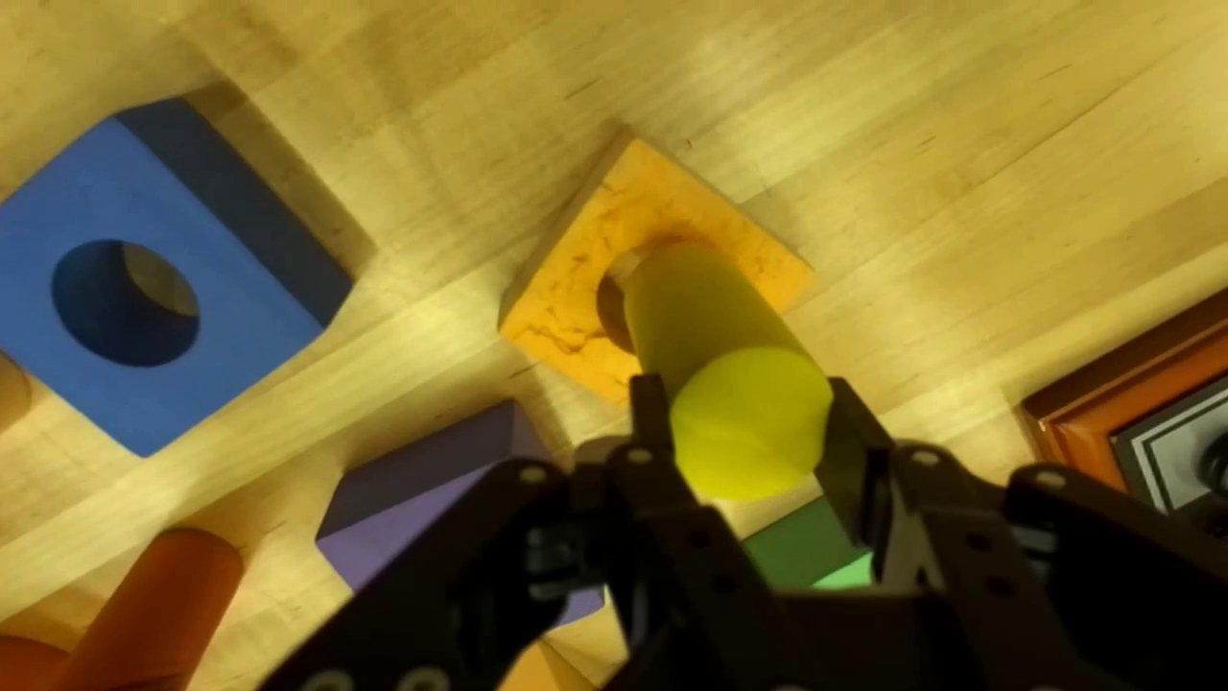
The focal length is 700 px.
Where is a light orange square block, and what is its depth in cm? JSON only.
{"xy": [646, 204], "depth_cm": 20.8}
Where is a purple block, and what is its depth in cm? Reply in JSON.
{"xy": [394, 492], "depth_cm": 23.7}
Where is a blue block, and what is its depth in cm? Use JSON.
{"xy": [151, 185], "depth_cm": 18.0}
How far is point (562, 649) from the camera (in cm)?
31.2
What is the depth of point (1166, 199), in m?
0.246
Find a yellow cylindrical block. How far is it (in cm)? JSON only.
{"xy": [748, 390], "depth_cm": 14.7}
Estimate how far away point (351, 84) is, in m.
0.208
